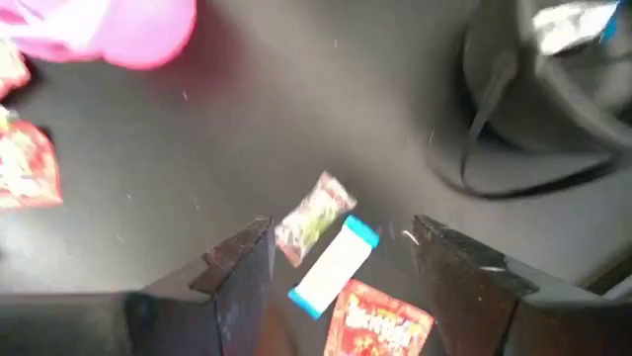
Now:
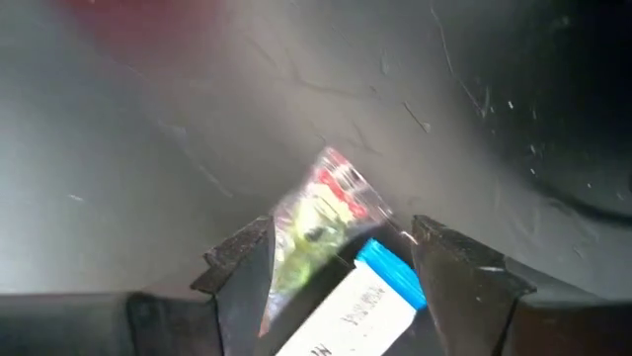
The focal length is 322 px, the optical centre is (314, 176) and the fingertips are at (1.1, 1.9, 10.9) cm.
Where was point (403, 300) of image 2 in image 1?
[365, 243]
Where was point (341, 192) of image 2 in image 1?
[331, 194]
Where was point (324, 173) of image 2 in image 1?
[323, 184]
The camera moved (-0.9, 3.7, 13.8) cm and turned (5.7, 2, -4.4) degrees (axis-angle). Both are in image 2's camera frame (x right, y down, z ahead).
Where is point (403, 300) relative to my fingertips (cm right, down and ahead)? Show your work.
Same point in image 1: (365, 243)
Lens distortion: small
Corrected for the turn = (365, 243) rotated by (-5.7, -2, 4.4) degrees = (348, 280)
Shift in x = 348 − 403 = -55 px
Pixels from centre = 348 − 314 = 34 px
Depth = (focal length × move right − pixels from centre × move ahead) / shift = (322 × (-0.9) − 34 × 13.8) / (-55) = (-289.8 − 469.2) / (-55) = -759 / (-55) = 13.8 cm
Right of the camera = (x − centre x) × depth / focal length = (403 − 314) × 13.8 / 322 = 3.8 cm
Down from the camera = (y − centre y) × depth / focal length = (300 − 176) × 13.8 / 322 = 5.3 cm
Offset = (right, down, depth) − fingertips = (3.8, 5.3, 13.8) − (1.1, 1.9, 10.9) = (2.7, 3.4, 2.9) cm
If I closed now, would that point be between the fingertips? no
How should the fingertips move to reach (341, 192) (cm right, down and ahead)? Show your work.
Same point in image 1: (331, 194)
Lens distortion: small
Corrected for the turn = (331, 194) rotated by (-5.7, -2, 4.4) degrees = (317, 227)
Shift in y = 227 − 192 = 35 px
Pixels from centre = 227 − 176 = 51 px
Depth = (focal length × move down − pixels from centre × move ahead) / shift = (322 × 3.7 − 51 × 13.8) / 35 = (1191.4 − 703.8) / 35 = 487.6 / 35 = 13.9 cm
Right of the camera = (x − centre x) × depth / focal length = (341 − 314) × 13.9 / 322 = 1.2 cm
Down from the camera = (y − centre y) × depth / focal length = (192 − 176) × 13.9 / 322 = 0.7 cm
Offset = (right, down, depth) − fingertips = (1.2, 0.7, 13.9) − (1.1, 1.9, 10.9) = (0.1, -1.2, 3.0) cm
If I closed now, would that point be between the fingertips? no
